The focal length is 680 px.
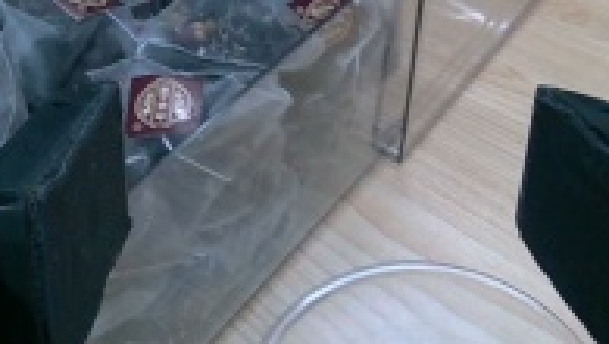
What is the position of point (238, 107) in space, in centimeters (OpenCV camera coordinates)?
(-1.7, -1.7, 17.8)

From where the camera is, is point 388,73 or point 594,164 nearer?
point 594,164

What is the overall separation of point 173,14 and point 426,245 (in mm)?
128

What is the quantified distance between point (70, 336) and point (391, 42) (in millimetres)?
170

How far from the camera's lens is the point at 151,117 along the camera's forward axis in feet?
0.57

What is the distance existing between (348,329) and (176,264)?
0.243 ft

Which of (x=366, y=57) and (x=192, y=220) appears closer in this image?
(x=192, y=220)

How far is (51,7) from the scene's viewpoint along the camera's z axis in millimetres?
192

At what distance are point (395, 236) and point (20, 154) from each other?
0.649 ft

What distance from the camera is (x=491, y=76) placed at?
1.045ft

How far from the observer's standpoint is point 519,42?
33.5cm

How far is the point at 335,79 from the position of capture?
0.21m

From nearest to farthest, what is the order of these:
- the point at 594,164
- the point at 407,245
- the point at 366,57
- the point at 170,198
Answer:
the point at 594,164 < the point at 170,198 < the point at 366,57 < the point at 407,245

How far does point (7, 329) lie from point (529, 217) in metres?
0.07

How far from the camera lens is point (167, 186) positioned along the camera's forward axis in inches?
6.71

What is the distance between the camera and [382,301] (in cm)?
24.2

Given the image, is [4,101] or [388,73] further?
[388,73]

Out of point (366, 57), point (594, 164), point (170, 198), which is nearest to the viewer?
point (594, 164)

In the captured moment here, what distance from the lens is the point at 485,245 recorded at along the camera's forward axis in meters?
0.26

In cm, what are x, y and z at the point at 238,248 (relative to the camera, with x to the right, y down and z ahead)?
(-2.1, 2.4, 21.6)

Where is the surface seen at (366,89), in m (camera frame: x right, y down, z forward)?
(0.021, -0.029, 0.232)

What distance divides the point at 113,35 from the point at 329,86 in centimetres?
6.8

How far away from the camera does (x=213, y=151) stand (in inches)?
7.04
